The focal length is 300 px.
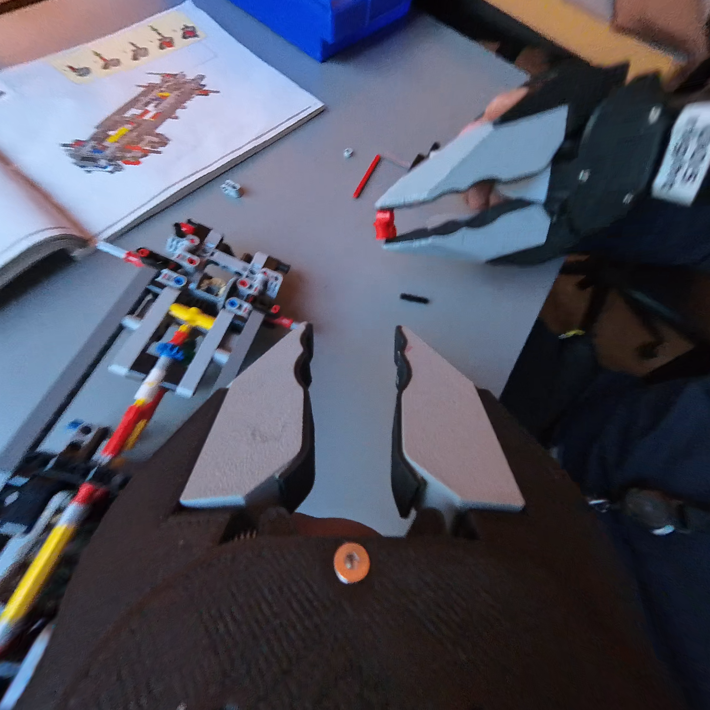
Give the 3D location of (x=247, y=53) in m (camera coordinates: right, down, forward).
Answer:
(-0.115, -0.321, 0.317)

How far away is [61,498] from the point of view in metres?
0.139

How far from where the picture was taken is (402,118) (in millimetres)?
330

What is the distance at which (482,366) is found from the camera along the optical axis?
0.795ft

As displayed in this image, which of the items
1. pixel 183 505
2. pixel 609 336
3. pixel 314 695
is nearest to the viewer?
pixel 314 695

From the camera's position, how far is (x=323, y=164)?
0.288 metres

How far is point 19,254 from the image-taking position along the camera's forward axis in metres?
0.191

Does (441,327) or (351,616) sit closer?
(351,616)

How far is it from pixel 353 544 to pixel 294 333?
84mm

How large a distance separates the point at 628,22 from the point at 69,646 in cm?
60.8

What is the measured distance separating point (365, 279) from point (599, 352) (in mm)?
1261

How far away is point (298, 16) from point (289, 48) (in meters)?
0.030

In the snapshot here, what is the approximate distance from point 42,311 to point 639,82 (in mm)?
367

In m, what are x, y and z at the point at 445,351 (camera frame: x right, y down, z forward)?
(0.073, -0.003, 0.242)

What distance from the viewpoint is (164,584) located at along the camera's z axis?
0.047 m

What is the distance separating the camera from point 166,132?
264 mm

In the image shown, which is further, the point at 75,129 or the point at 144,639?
the point at 75,129

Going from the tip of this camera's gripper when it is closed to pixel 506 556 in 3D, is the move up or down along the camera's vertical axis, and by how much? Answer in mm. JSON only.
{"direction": "down", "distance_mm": 51}

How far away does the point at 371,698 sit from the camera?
3.7 cm

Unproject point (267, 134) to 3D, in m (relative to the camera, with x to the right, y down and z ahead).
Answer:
(-0.083, -0.208, 0.282)

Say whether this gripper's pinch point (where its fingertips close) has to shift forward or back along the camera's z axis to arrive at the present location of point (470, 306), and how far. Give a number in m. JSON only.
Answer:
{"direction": "forward", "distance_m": 0.108}

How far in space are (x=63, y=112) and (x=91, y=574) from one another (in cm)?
37.4

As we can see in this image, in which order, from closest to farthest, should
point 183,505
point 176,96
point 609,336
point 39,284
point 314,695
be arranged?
1. point 314,695
2. point 183,505
3. point 39,284
4. point 176,96
5. point 609,336

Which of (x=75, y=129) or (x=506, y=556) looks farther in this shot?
(x=75, y=129)

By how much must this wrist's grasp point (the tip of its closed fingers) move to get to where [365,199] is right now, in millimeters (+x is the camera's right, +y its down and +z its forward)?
(11, -133, 130)

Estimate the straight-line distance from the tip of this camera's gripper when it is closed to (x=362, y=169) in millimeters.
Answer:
221

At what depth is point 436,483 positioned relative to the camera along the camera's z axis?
6.6cm
